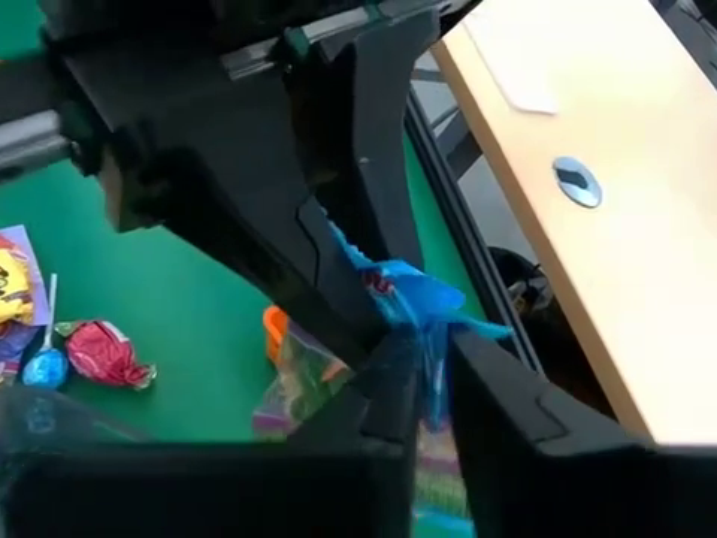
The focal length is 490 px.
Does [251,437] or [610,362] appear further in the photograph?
[610,362]

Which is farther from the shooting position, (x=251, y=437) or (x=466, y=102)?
(x=466, y=102)

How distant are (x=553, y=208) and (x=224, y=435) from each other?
0.41m

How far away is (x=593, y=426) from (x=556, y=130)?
623 millimetres

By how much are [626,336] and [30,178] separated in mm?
528

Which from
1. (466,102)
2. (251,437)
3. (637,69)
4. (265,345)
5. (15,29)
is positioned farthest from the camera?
(637,69)

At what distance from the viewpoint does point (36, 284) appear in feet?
0.99

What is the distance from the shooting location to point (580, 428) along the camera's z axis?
62 mm

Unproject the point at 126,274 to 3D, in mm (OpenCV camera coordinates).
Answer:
(-157, 4, 338)

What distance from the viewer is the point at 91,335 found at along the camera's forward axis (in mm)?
291

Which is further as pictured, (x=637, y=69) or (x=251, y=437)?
(x=637, y=69)

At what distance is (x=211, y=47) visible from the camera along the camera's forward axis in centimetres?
8.7

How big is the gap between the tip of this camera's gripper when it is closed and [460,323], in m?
0.01

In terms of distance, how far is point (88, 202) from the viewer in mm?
351

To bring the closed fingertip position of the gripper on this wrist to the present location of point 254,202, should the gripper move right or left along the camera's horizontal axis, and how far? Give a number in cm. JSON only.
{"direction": "left", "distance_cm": 3.5}

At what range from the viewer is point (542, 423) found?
0.06m

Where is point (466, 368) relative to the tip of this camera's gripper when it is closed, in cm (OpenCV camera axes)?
(0.4, 0.0, -2.1)

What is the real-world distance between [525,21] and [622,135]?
0.23 metres

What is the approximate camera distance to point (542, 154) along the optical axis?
0.57m

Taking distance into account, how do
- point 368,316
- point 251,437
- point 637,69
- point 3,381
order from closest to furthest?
point 368,316 → point 3,381 → point 251,437 → point 637,69

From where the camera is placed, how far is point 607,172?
2.005 feet

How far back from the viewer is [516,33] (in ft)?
2.28

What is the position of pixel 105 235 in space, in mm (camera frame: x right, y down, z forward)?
(-174, -23, 344)

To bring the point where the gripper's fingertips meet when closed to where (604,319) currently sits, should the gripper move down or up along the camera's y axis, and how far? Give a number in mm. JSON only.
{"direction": "down", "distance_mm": 32}

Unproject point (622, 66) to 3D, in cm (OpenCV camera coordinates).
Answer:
(44.8, -34.4, 80.1)

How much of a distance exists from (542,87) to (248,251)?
25.82 inches

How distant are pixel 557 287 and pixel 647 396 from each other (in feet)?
0.43
